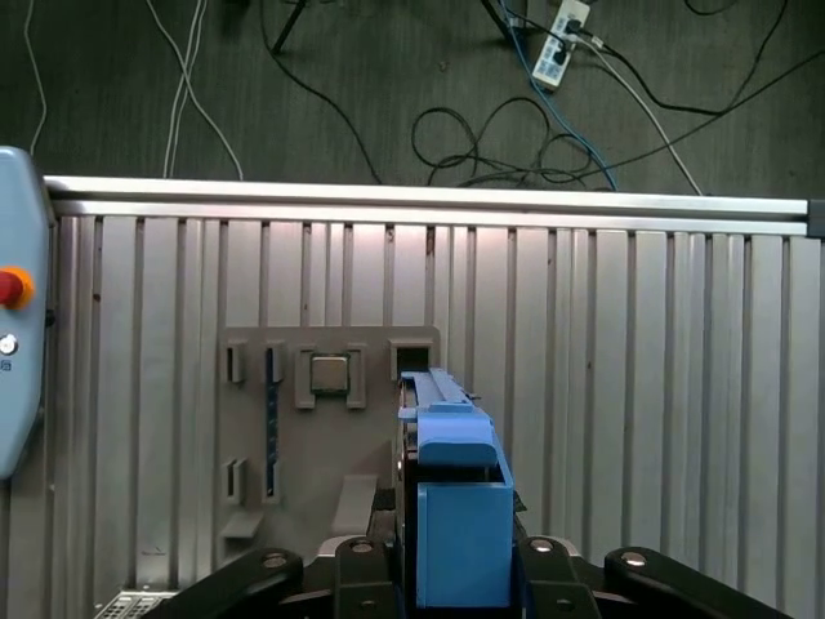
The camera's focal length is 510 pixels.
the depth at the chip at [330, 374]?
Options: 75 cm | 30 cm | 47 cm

47 cm

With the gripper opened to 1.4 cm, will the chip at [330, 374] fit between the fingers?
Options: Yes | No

No

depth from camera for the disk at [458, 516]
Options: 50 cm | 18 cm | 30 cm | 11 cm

11 cm

